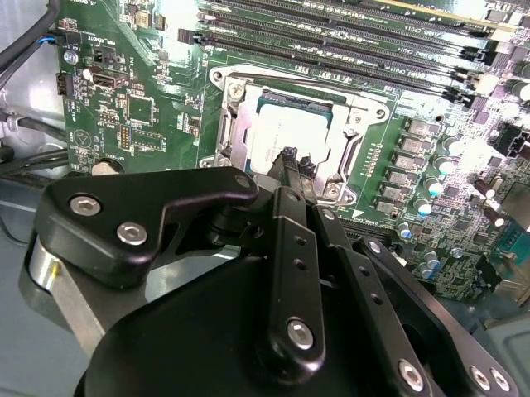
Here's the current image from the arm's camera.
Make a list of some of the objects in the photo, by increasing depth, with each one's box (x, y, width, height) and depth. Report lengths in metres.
1. black cable: [0, 0, 60, 73]; 0.160 m
2. black memory slot: [208, 12, 246, 65]; 0.169 m
3. black memory slot: [198, 32, 249, 64]; 0.174 m
4. metal CPU socket bracket: [210, 65, 180, 141]; 0.181 m
5. green motherboard: [57, 0, 473, 300]; 0.182 m
6. black memory slot: [341, 218, 58, 30]; 0.222 m
7. black cable: [0, 109, 67, 33]; 0.229 m
8. black cable: [0, 149, 68, 27]; 0.236 m
9. black cable: [0, 158, 70, 19]; 0.237 m

